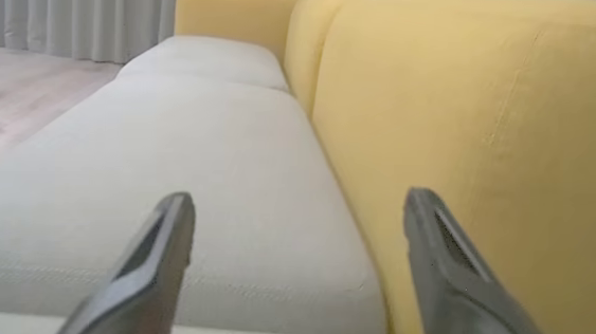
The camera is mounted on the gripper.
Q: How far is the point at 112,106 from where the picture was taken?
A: about 108.5cm
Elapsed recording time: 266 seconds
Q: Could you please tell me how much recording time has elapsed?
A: The elapsed recording time is 266 seconds.
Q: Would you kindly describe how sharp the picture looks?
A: Soft and slightly blurry
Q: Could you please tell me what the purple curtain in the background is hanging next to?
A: The curtain is actually grey, and it hangs beside the wooden-looking floor behind the sofa.
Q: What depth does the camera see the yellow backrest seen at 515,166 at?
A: about 50.7cm
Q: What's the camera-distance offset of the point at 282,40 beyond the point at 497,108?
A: about 221.8cm
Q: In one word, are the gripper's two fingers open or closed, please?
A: Open
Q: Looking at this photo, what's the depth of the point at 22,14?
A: about 345.1cm
